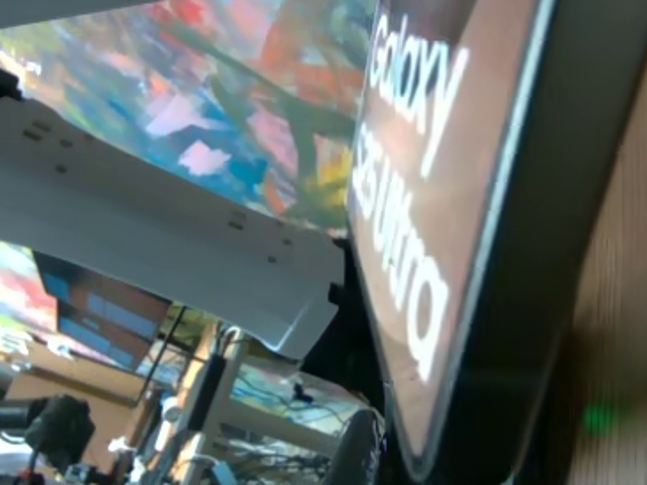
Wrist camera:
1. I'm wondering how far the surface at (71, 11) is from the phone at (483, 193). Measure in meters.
That's roughly 0.232 meters.
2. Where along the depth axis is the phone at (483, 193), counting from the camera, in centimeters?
Roughly 4.9 centimeters from the viewpoint.
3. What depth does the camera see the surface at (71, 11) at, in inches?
I'd estimate 9.2 inches.
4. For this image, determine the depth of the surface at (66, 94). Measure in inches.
51.4 inches.
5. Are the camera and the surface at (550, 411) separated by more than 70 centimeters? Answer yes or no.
no
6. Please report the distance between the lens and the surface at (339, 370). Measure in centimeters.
Depth: 31.5 centimeters.
